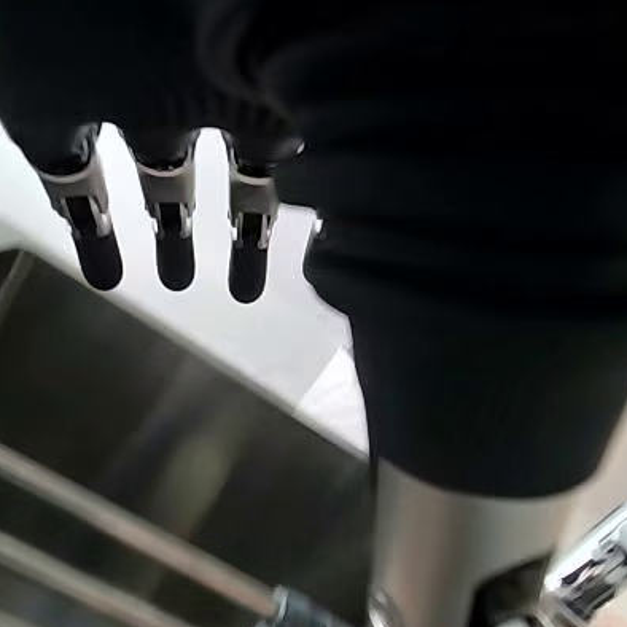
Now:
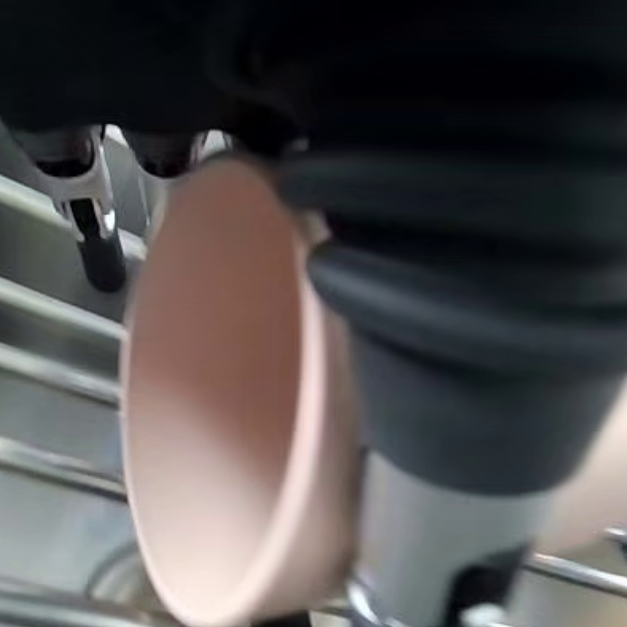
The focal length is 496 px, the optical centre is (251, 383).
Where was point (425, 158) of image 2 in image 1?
on the gripper
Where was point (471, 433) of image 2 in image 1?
on the gripper
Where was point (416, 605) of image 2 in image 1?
on the gripper
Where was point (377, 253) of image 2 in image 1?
on the gripper
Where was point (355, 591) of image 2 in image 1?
on the gripper
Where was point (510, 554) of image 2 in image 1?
on the gripper
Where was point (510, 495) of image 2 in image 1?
on the gripper
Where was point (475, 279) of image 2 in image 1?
on the gripper
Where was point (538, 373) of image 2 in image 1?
on the gripper
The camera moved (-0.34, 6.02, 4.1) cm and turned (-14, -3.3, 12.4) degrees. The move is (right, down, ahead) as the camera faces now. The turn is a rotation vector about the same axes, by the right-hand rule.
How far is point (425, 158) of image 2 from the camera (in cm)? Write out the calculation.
Same point in image 1: it moves with the camera, so can't triangulate
Depth by eye ≈ 4.7 cm
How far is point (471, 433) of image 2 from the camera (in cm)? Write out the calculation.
Same point in image 1: it moves with the camera, so can't triangulate
Depth by eye ≈ 5.5 cm
